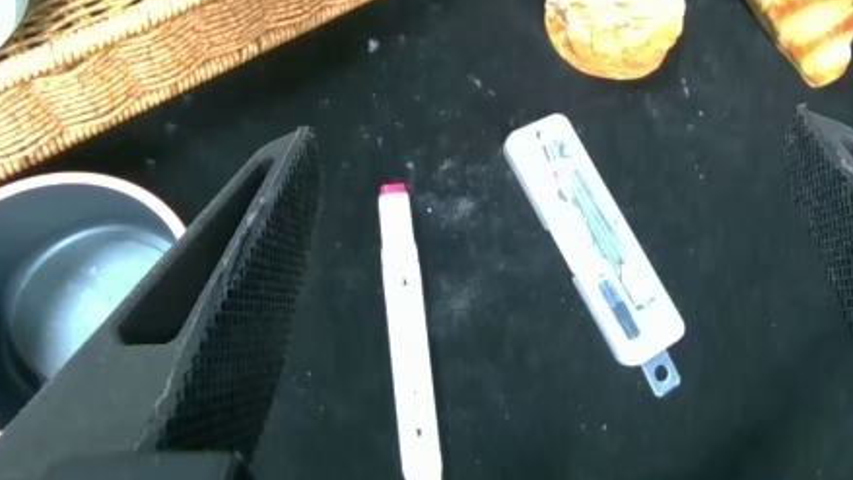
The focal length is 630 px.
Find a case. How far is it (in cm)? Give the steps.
Position in the image: (595, 255)
Opposite edges: (532, 125), (675, 388)
Size in the image = sqrt((675 - 532)^2 + (388 - 125)^2) = 299 px
True size ≈ 14.6 cm
Depth = focal length * true size / size in the image = 630 * 14.6 / 299 = 30.8 cm
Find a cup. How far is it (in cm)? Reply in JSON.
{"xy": [26, 298], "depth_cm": 24.5}
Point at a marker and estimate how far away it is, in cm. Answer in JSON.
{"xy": [401, 339], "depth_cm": 26.7}
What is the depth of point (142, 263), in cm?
26.0
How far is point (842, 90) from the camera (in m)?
0.393
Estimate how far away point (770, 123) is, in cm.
37.0
